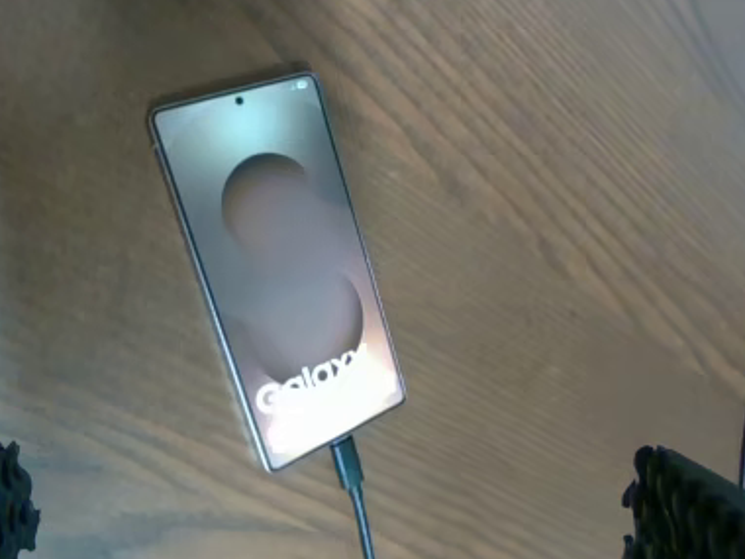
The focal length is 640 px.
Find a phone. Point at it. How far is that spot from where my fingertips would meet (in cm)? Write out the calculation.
Where the fingertips would meet: pixel (334, 483), depth ≈ 9.5 cm
Phone: pixel (242, 140), depth ≈ 26.6 cm
Ahead = object depth - fingertip depth = 26.6 - 9.5 = 17.1 cm
Right of the fingertips ≈ -4.0 cm
Down from the fingertips ≈ -8.3 cm
Straight-line distance = sqrt(ahead^2 + right^2 + down^2) = sqrt(17.1^2 + (-4.0)^2 + (-8.3)^2) = 19.4 cm
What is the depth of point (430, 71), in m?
0.329
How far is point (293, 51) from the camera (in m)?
0.288
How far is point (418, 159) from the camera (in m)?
0.326
